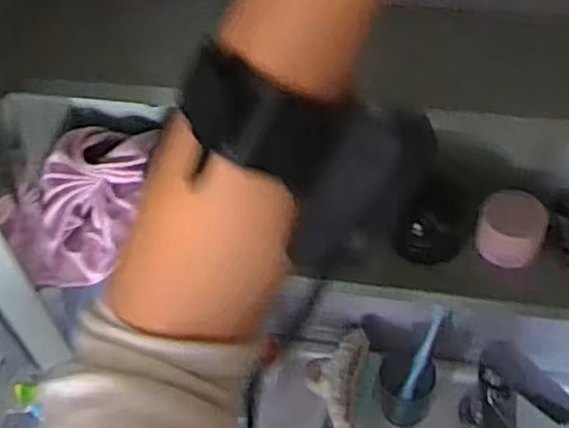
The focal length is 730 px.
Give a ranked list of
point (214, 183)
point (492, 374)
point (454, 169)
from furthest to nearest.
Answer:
point (492, 374), point (454, 169), point (214, 183)

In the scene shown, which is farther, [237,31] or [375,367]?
[375,367]

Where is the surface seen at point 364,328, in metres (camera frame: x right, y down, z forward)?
(0.094, 0.133, 0.853)

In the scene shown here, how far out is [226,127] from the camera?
0.266 m

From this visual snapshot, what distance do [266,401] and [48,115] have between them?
1.358 ft

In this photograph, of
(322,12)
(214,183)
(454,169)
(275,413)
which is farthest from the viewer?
(275,413)

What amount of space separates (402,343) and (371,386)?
62mm

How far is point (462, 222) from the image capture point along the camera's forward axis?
576 millimetres

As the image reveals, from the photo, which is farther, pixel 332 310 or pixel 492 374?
pixel 332 310

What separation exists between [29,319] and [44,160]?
279 mm

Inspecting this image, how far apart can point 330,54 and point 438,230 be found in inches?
13.23

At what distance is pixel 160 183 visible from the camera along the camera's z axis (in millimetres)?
287

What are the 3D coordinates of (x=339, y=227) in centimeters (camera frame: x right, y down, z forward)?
(2.0, 0.5, 26.3)

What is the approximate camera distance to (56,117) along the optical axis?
0.627 m

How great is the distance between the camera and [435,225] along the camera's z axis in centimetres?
56.6

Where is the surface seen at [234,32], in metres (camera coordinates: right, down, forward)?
(-0.019, -0.067, 0.266)

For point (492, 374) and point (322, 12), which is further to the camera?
point (492, 374)

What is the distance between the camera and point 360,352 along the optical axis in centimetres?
83.8

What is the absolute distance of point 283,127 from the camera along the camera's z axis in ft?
0.863

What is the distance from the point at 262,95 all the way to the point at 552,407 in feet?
1.811

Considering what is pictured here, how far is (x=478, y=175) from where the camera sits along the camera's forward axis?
575mm

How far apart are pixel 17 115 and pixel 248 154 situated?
0.402m

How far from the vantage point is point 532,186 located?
59.4 centimetres
